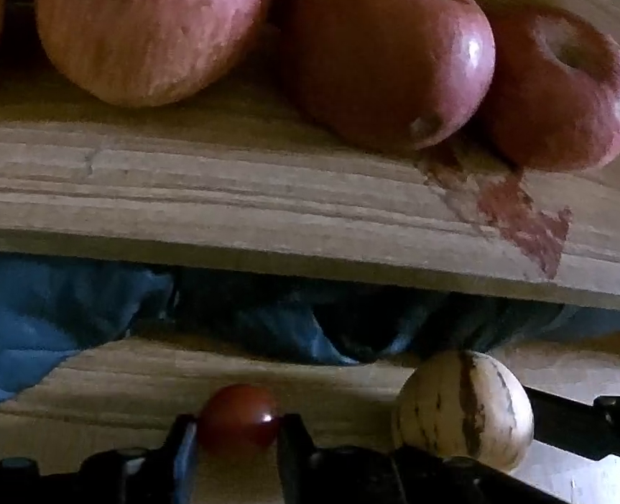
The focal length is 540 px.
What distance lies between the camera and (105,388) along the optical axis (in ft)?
0.546

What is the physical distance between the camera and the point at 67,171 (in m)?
0.131

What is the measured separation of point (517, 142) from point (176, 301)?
0.416ft

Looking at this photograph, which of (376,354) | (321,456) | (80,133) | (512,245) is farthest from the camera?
(376,354)

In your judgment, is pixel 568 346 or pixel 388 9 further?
pixel 568 346

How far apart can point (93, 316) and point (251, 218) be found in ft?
0.187

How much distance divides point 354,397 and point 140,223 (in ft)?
0.352

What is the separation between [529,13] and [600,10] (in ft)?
0.190

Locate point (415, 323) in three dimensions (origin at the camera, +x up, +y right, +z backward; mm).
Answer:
(-26, 40, -196)

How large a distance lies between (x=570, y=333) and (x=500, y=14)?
0.492 feet

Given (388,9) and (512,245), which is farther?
(512,245)

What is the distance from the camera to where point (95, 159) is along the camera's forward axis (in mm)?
135

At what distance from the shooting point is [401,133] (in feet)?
0.499

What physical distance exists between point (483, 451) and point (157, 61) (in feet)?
0.480

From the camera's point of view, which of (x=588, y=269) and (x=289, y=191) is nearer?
(x=289, y=191)

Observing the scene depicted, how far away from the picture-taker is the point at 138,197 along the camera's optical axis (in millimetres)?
134

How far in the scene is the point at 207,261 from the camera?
0.459 ft

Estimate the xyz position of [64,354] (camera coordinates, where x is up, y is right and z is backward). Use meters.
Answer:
(-0.033, -0.081, -0.160)

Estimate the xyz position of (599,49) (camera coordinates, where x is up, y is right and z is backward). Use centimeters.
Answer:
(7.4, 10.5, -16.2)

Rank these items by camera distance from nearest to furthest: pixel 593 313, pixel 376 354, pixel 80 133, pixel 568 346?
1. pixel 80 133
2. pixel 376 354
3. pixel 593 313
4. pixel 568 346

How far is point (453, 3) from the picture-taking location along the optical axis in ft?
0.450

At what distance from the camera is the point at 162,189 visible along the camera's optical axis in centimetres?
13.7

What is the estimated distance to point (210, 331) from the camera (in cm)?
19.0
